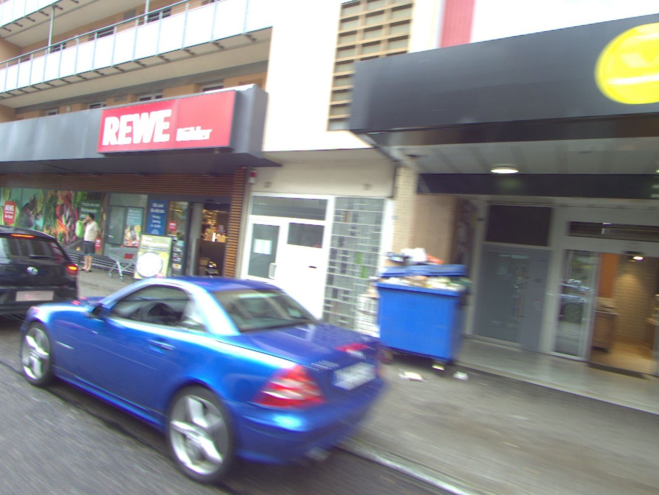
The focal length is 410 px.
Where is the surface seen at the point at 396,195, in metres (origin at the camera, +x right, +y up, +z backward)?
(1.21, 0.91, -7.43)

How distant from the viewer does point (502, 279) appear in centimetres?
896

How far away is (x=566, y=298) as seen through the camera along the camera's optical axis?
32.4 feet

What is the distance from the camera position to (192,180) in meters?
11.3

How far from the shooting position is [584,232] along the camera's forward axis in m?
8.46

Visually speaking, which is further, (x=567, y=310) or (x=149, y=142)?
(x=149, y=142)

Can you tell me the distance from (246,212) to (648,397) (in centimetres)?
792

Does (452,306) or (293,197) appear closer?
(452,306)

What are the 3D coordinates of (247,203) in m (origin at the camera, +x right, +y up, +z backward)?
(-1.89, 0.97, -9.33)

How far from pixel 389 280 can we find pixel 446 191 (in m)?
1.75

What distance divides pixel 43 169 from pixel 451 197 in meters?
15.0

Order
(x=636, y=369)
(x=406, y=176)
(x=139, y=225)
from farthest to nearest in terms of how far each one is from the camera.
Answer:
(x=139, y=225), (x=636, y=369), (x=406, y=176)

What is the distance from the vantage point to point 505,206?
898 centimetres

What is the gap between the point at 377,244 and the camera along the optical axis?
7815mm

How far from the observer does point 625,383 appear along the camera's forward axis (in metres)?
6.67

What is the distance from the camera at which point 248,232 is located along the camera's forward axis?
9.39 meters

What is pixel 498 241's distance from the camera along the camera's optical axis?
9.01 m

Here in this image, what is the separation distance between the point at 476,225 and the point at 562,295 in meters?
2.25

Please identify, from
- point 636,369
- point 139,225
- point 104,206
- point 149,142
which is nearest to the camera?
point 636,369

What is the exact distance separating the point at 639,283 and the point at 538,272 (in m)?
7.04

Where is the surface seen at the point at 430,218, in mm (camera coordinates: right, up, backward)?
(1657, 450, -6785)

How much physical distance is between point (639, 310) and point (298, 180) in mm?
11671
